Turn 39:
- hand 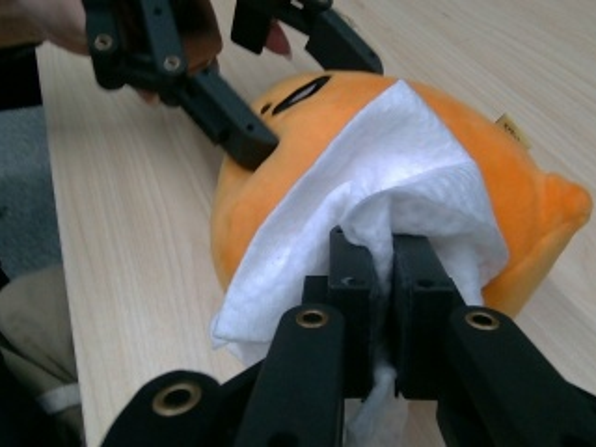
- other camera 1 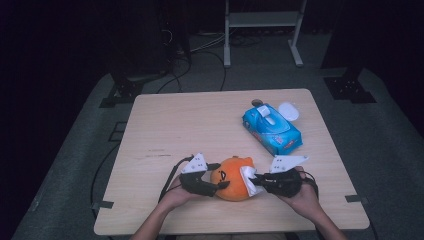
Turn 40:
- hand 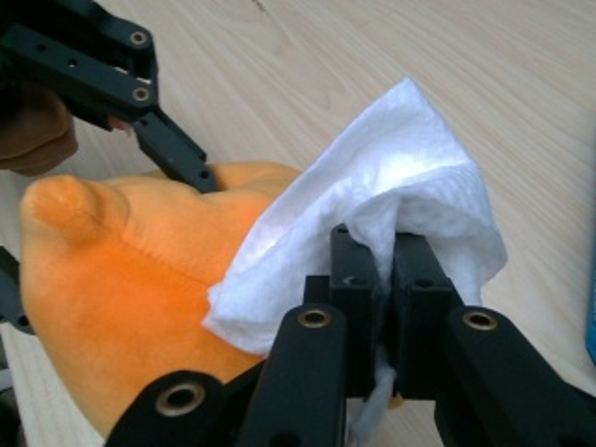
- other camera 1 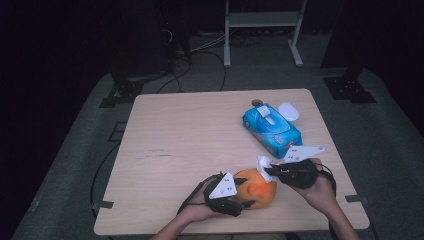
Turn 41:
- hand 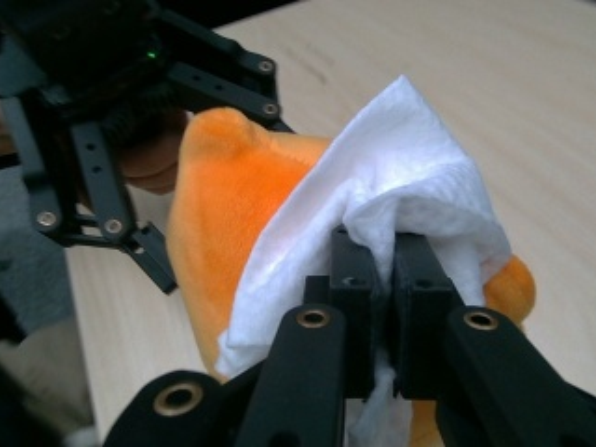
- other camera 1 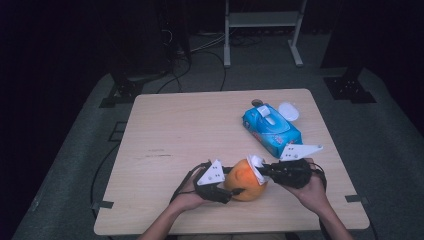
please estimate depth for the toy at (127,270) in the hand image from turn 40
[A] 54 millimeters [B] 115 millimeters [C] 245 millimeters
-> B
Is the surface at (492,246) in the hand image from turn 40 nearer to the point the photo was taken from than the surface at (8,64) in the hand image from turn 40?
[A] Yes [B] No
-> A
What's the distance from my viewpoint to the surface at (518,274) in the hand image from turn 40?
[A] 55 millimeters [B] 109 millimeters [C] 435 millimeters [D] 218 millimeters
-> D
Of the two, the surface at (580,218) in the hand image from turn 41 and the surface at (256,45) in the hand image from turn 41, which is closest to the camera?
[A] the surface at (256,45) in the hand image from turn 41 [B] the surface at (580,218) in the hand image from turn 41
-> B
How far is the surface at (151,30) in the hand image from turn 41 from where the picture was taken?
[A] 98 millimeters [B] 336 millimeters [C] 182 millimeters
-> C
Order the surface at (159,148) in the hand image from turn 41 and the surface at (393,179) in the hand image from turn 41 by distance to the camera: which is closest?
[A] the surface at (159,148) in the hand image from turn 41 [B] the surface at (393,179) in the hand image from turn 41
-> B
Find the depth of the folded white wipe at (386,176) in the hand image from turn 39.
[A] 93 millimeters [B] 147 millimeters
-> A
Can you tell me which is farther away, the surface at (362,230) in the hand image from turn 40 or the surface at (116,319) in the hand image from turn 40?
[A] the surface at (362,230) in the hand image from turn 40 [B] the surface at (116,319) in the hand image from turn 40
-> B
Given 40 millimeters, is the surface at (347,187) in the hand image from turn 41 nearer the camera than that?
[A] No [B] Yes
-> A
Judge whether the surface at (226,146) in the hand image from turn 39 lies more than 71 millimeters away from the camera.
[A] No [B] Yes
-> B
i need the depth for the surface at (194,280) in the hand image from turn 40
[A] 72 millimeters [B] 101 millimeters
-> B
